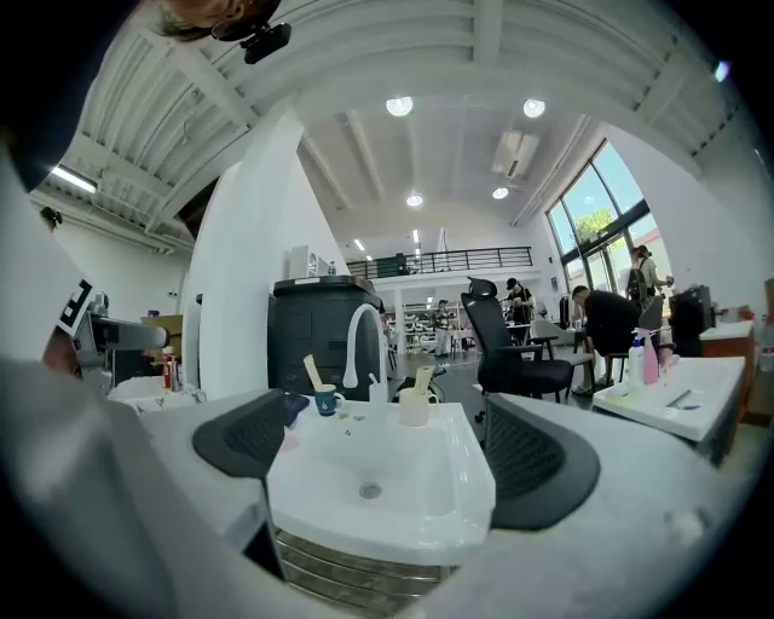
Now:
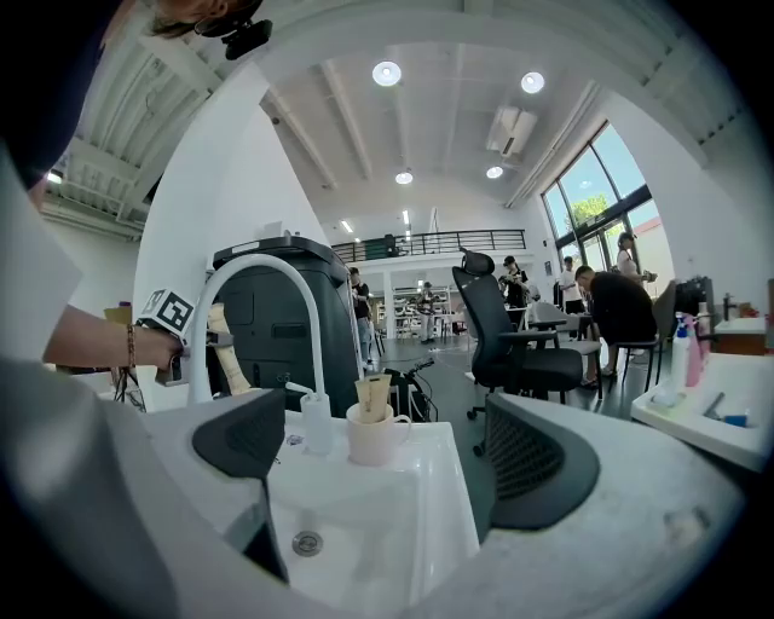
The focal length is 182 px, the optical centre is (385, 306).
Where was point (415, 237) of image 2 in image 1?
[425, 256]
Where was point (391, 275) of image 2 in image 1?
[401, 292]
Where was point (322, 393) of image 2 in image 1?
[383, 382]
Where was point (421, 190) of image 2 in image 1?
[431, 211]
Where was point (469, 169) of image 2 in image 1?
[476, 191]
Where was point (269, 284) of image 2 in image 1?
[325, 309]
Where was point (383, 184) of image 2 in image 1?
[395, 206]
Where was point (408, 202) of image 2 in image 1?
[418, 222]
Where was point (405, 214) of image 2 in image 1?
[415, 233]
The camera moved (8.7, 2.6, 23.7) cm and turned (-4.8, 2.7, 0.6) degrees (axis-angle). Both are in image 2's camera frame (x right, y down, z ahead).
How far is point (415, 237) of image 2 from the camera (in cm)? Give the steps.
Same point in image 1: (425, 256)
Lens distortion: small
With the camera's turn undone = (425, 256) rotated by (4.8, -2.7, -0.6) degrees = (416, 239)
Parallax in y = 239 - 237 = 2 px, too small to triangulate
Estimated depth ≈ 565.9 cm
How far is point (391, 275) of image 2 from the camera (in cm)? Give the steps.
Same point in image 1: (401, 292)
Lens distortion: small
With the camera's turn undone = (401, 292) rotated by (4.8, -2.7, -0.6) degrees = (392, 276)
Parallax in x = 392 - 391 = 1 px, too small to triangulate
Estimated depth ≈ 568.1 cm
